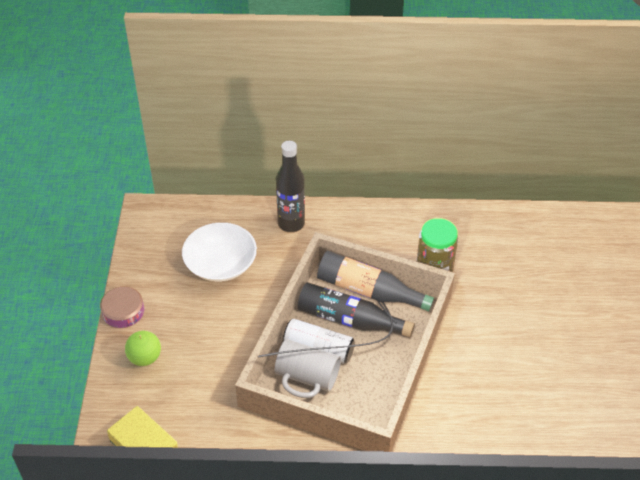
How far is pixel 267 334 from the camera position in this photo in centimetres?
194.8

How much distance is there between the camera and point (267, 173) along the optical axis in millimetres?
2667

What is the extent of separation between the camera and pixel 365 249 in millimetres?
2086

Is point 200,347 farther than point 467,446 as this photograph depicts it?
Yes

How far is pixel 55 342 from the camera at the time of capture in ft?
10.17

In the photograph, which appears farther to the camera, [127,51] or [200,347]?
[127,51]

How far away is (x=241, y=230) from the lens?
2.16 meters

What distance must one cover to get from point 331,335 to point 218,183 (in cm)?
85.3

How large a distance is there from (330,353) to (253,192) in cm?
88.2

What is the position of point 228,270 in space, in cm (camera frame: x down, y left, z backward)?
(6.4, 19.1, -214.1)

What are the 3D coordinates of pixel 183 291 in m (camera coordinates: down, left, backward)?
(0.106, 0.281, -2.110)

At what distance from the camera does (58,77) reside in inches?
153.60

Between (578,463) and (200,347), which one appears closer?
(578,463)

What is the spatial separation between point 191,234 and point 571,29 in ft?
3.16

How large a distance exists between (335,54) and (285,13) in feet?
5.25

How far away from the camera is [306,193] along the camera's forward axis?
272.2cm

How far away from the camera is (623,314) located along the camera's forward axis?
207.3 cm

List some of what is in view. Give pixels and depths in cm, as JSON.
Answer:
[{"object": "bottle", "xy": [290, 191], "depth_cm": 211.7}, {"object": "mug", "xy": [307, 368], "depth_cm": 191.1}]
